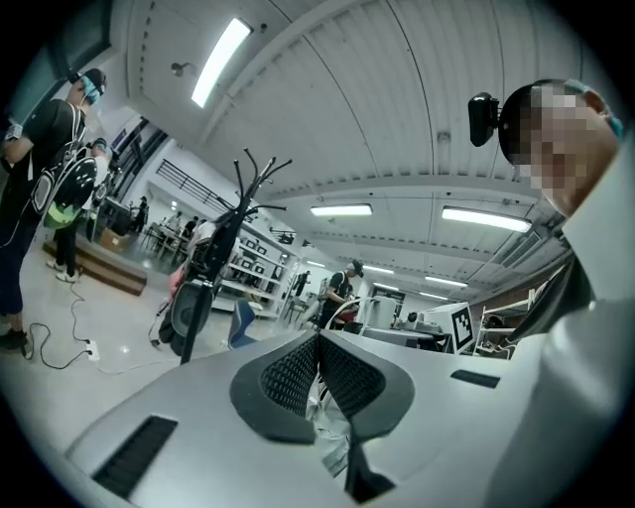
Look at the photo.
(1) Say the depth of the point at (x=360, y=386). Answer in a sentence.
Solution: Measured from the camera, the point at (x=360, y=386) is 0.06 meters away.
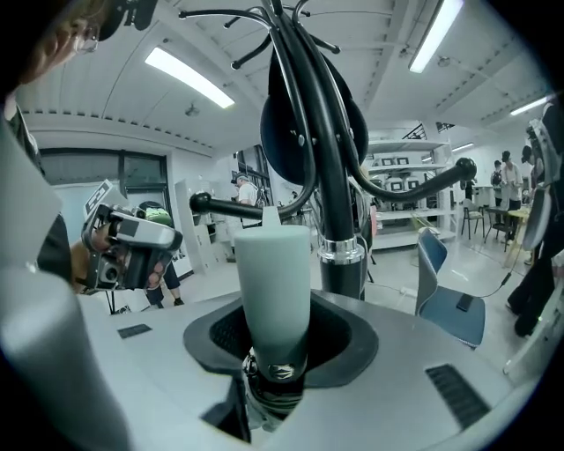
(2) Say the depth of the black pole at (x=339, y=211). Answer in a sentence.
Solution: Measured from the camera, the black pole at (x=339, y=211) is 0.13 meters away.
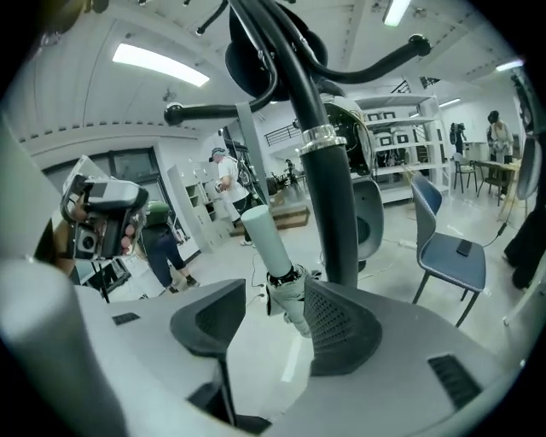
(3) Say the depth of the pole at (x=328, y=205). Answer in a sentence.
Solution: Measured from the camera, the pole at (x=328, y=205) is 0.13 meters away.
